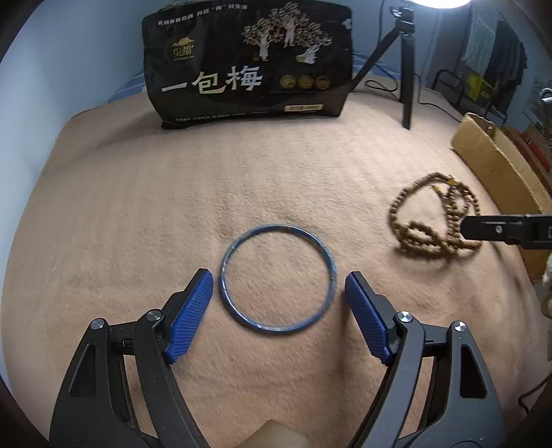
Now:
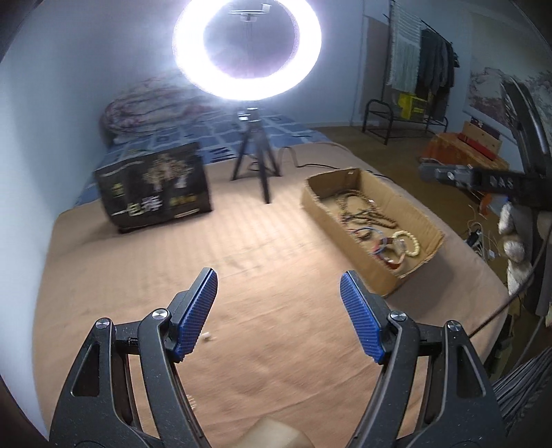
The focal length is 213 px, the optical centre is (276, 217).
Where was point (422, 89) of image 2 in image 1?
[492, 76]
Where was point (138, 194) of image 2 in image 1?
[222, 59]
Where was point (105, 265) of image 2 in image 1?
[130, 179]
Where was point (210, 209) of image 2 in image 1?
[337, 114]
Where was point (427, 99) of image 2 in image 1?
[494, 87]
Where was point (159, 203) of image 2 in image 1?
[258, 80]
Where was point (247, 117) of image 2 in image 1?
[400, 16]
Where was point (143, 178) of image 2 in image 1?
[243, 33]
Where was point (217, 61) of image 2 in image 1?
out of view
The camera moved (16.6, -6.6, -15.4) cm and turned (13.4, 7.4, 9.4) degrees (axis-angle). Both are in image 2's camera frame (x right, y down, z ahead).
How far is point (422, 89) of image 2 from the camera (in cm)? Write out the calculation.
Same point in image 1: (492, 76)
Lens distortion: too large to triangulate
Estimated depth: about 162.2 cm
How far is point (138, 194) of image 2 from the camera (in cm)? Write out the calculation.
Same point in image 1: (222, 59)
Lens distortion: too large to triangulate
Estimated depth: about 35.0 cm
